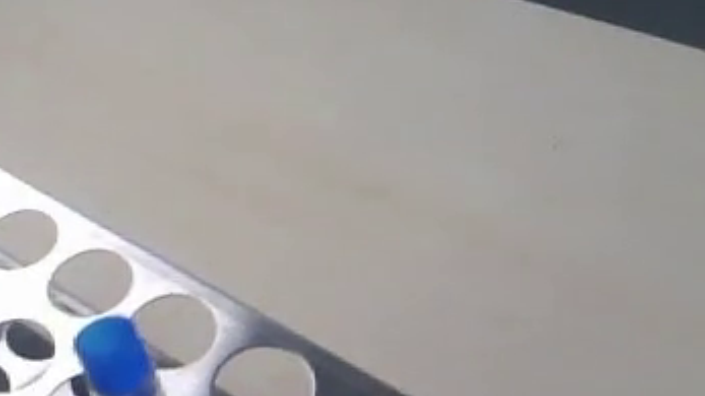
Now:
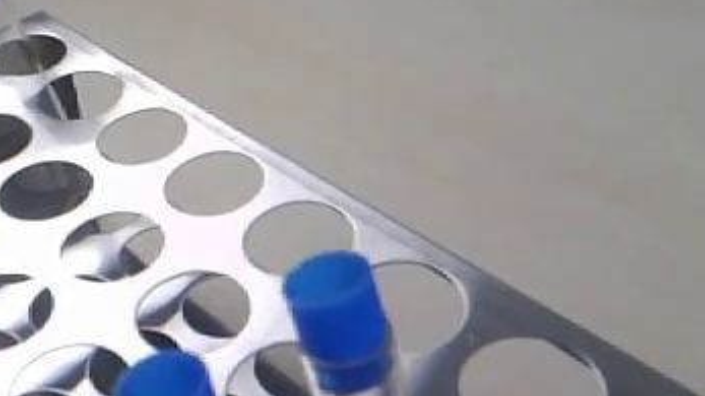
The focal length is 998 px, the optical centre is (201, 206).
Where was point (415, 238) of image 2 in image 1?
[183, 276]
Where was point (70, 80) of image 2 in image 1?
out of view
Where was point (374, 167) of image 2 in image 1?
[167, 185]
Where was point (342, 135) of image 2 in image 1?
[138, 156]
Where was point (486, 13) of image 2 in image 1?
[256, 31]
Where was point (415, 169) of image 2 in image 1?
[201, 183]
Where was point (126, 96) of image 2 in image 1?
out of view
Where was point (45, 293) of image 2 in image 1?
out of view
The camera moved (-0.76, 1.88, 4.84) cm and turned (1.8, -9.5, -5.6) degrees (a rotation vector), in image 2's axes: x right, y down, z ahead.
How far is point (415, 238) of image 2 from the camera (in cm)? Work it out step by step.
Same point in image 1: (183, 276)
Lens distortion: small
Without the rotation = (183, 276) rotated by (-1.8, 9.5, 5.6) degrees = (341, 315)
Shift in y = 315 - 238 = 77 px
Pixels from centre = 315 - 206 = 109 px
Depth = (focal length × move down - pixels from centre × move ahead) / shift = (998 × 1.88 - 109 × 4.84) / 77 = (1876.24 - 527.56) / 77 = 1348.68 / 77 = 17.5 cm
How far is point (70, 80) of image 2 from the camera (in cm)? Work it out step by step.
Same point in image 1: out of view, so can't triangulate
Depth ≈ 25.4 cm
